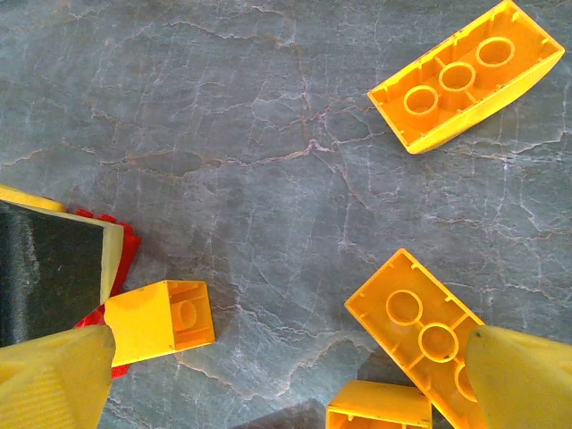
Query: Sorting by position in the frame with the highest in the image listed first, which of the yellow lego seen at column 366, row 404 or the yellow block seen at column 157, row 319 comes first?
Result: The yellow block
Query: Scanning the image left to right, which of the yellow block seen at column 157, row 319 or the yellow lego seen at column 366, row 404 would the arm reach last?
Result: The yellow lego
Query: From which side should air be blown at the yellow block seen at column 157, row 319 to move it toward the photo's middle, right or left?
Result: Left
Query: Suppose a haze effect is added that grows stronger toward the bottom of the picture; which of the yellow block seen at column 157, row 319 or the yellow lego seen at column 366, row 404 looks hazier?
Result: The yellow lego
